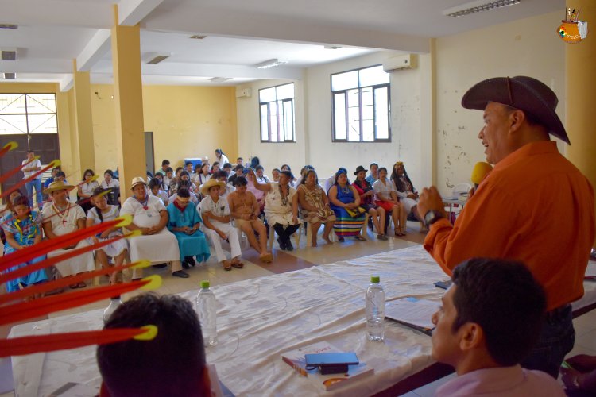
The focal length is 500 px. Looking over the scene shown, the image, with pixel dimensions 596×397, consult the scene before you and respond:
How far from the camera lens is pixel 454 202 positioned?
729 centimetres

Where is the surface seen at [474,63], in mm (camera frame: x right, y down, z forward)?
(2837, -2161, 7988)

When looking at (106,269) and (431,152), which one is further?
(431,152)

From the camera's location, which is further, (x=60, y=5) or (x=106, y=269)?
(x=60, y=5)

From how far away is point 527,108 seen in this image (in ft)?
5.08

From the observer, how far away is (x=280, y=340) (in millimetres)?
1896

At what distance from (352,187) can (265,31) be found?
255 cm

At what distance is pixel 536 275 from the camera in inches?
58.5

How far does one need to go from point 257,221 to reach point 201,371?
557 cm

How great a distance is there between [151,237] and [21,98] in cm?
1126

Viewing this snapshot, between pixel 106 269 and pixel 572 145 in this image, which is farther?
pixel 572 145

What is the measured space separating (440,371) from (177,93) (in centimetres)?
1537

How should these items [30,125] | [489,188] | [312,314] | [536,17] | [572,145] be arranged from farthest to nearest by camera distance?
[30,125] > [536,17] > [572,145] > [312,314] > [489,188]

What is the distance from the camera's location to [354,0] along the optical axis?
6.08m

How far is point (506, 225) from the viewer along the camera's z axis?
1436 mm

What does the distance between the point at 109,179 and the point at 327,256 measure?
14.9 ft

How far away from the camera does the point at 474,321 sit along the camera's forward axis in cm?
111

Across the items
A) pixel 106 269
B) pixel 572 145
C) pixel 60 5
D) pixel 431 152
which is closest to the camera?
pixel 106 269

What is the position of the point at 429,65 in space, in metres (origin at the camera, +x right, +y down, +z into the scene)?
(2.28, -2.31, 8.62)

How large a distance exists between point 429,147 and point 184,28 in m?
4.68

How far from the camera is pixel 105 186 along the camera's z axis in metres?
8.43

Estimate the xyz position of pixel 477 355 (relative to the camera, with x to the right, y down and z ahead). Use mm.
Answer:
(408, 358, 1135)

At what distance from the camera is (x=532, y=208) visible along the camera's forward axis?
1.43 metres
